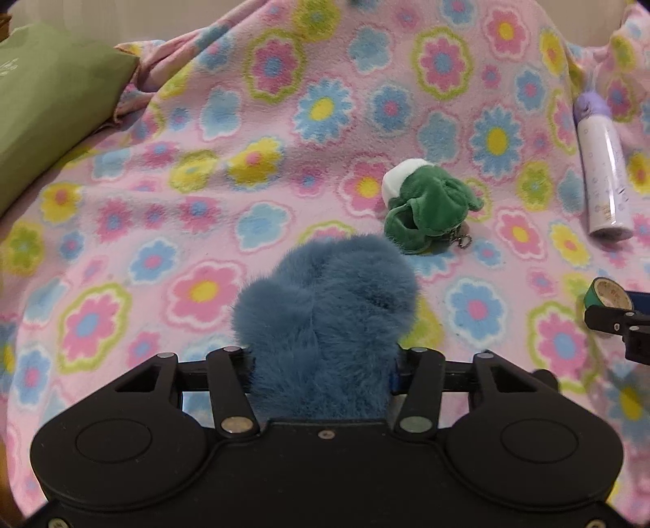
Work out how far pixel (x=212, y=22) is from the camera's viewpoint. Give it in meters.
Roughly 0.275 m.
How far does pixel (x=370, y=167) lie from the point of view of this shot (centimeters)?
It's roughly 29.0 cm from the lens.
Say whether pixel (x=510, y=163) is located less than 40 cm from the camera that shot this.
Yes
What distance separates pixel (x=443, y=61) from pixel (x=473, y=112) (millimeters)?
63 mm or so.
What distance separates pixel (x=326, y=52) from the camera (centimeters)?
About 25.9 cm from the camera.
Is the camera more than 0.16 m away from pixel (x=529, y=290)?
Yes
